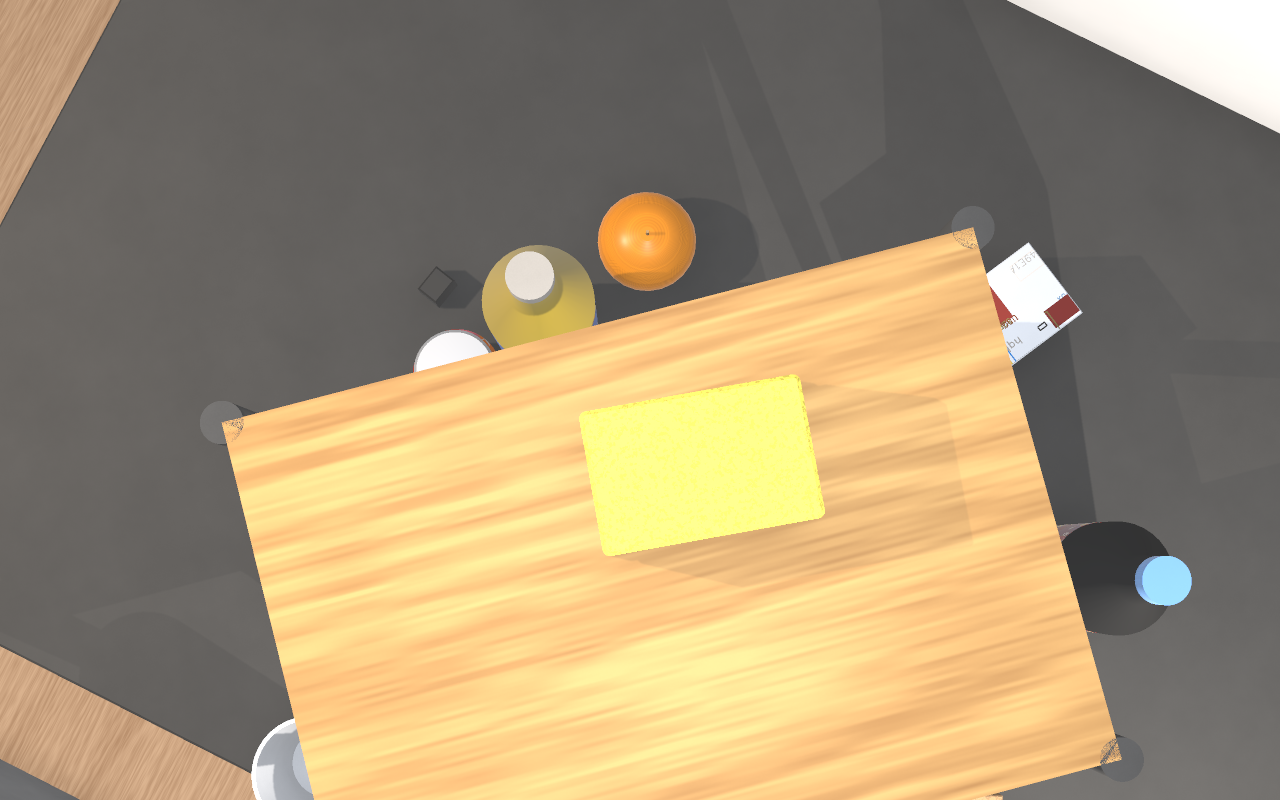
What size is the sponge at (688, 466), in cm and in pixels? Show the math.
True size ≈ 10.6 cm
Opposite edges: (591, 484), (812, 445)
Size in the image = √((812 − 591)² + (484 − 445)²) = 224 px
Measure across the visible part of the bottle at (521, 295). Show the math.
True size ≈ 7.3 cm
Opposite edges: (482, 306), (589, 278)
Size in the image = √((589 − 482)² + (306 − 278)²) = 111 px
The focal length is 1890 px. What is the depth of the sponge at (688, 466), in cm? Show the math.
Distance from the camera = focal length × true size ÷ size in the image = 1890 × 10.6 ÷ 224 = 89.4 cm
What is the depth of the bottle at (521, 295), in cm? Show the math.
Distance from the camera = focal length × true size ÷ size in the image = 1890 × 7.3 ÷ 111 = 124.3 cm
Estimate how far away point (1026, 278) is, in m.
1.39
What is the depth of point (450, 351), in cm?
135.5
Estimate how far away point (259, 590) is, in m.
1.44
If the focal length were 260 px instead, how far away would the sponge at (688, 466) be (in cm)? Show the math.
Distance from the camera = focal length × true size ÷ size in the image = 260 × 10.6 ÷ 224 = 12.3 cm
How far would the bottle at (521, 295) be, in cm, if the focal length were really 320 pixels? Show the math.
Distance from the camera = focal length × true size ÷ size in the image = 320 × 7.3 ÷ 111 = 21.0 cm
